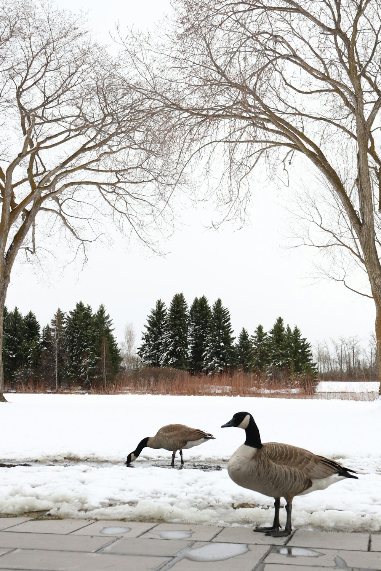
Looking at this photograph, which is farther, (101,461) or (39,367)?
(39,367)

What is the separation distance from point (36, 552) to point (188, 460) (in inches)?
167

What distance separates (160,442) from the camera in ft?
21.0

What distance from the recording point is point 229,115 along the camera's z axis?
1149 centimetres

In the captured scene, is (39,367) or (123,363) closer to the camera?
(39,367)

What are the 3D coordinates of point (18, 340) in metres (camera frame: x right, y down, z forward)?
(-18.98, 6.06, 51.19)

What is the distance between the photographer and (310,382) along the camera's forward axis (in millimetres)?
19859

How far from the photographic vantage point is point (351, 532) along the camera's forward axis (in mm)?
3609

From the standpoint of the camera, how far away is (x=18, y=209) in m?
16.7

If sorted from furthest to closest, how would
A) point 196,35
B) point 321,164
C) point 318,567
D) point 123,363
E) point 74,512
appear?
1. point 123,363
2. point 321,164
3. point 196,35
4. point 74,512
5. point 318,567

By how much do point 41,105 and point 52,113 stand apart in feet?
1.42

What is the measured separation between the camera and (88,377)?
155 feet

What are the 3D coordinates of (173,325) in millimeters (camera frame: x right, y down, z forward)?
(-1848, 4244, 49562)

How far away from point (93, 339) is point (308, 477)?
160ft

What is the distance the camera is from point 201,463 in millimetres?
6809

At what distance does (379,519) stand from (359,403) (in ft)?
38.8

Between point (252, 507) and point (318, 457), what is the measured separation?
112 centimetres

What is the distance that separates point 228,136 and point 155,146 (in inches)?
85.8

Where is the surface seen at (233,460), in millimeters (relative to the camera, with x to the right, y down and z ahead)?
(336, 1357, 3613)

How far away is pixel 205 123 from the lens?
37.9 ft

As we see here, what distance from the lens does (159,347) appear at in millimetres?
50188

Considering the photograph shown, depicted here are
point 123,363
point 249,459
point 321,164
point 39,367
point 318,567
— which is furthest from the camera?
point 123,363

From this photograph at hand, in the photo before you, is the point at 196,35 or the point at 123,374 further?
the point at 123,374
